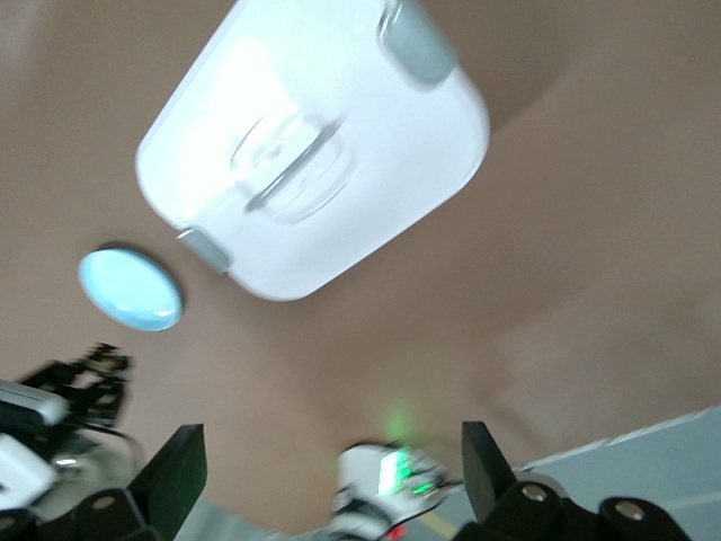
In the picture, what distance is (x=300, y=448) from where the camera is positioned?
3.337ft

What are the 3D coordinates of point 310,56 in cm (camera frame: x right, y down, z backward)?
(-4.3, -17.7, -35.6)

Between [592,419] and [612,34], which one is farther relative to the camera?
[592,419]

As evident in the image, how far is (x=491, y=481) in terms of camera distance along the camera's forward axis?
0.114 m

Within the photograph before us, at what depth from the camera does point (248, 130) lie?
40.9cm

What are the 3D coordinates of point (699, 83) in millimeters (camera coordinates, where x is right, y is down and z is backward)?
(340, -191, -438)

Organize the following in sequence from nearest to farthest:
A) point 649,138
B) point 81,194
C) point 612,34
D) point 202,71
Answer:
point 202,71, point 612,34, point 649,138, point 81,194

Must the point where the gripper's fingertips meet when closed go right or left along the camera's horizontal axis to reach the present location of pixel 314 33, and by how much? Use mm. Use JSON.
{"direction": "left", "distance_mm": 27}

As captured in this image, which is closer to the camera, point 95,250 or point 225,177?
point 225,177

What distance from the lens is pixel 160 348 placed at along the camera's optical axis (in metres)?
0.896

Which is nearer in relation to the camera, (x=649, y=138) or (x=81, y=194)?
(x=649, y=138)

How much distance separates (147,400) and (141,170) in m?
0.759

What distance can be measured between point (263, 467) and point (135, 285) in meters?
0.597

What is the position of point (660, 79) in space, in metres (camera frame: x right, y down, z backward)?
(0.306, -0.198, -0.443)

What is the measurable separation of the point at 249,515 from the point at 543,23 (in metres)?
1.438

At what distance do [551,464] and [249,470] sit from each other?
29.28 inches

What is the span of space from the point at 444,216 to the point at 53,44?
1.798 feet

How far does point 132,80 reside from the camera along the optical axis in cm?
55.8

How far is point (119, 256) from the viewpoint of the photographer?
2.445 feet

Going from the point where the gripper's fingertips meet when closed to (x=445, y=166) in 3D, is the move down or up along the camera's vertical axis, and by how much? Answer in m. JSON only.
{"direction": "up", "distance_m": 0.155}

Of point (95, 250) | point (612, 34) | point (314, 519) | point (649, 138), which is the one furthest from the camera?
point (314, 519)

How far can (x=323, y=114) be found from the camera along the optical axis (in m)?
0.384

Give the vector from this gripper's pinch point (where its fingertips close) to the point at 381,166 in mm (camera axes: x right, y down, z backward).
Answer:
(28, -158, -239)

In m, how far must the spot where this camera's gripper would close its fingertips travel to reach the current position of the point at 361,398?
0.716

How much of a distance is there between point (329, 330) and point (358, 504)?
1.244 ft

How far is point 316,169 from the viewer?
42.0cm

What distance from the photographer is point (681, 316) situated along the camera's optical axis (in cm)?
60.1
